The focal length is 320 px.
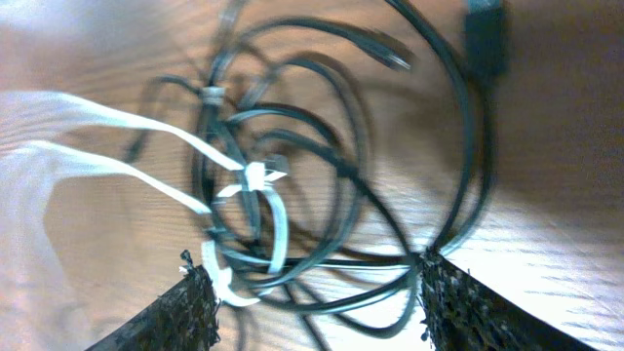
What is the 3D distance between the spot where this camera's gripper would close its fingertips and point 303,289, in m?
0.10

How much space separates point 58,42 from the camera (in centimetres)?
36.0

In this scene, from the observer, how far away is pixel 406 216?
0.496ft

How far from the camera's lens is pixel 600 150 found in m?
0.11

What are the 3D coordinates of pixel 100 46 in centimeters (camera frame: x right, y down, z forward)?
(-20.4, -12.5, 30.6)

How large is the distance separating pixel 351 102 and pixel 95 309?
14.30 inches

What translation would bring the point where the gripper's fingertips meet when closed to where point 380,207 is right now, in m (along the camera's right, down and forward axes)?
(0.036, -0.018, 0.063)

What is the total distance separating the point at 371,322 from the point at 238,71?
17.0 centimetres

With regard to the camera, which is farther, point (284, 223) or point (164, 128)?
point (164, 128)

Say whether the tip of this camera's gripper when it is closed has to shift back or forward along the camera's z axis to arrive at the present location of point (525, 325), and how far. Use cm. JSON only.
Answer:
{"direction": "back", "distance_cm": 3.8}

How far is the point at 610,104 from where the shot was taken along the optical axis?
0.360 ft

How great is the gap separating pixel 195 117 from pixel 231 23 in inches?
2.78

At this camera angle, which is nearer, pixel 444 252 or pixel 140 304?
pixel 444 252

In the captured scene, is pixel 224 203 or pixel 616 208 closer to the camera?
pixel 616 208

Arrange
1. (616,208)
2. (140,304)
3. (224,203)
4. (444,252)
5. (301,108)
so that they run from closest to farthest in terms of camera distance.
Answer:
(616,208) < (444,252) < (301,108) < (224,203) < (140,304)

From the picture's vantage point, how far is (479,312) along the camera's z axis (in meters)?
0.07

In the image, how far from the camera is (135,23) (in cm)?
27.2

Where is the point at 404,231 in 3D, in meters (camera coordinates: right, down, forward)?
(0.046, 0.028, 0.152)

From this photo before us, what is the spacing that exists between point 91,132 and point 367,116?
306mm

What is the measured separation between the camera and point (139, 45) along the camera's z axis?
269mm

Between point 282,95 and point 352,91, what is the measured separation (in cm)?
4.6

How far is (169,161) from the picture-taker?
0.25 m

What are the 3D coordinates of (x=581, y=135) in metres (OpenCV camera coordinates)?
(0.099, -0.014, 0.114)

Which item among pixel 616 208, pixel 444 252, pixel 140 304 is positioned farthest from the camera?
pixel 140 304

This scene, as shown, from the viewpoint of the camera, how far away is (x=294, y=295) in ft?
0.62

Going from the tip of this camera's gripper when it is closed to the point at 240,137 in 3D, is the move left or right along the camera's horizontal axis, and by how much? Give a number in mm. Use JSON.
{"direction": "left", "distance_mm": 45}

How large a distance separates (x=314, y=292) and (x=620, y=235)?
0.449 ft
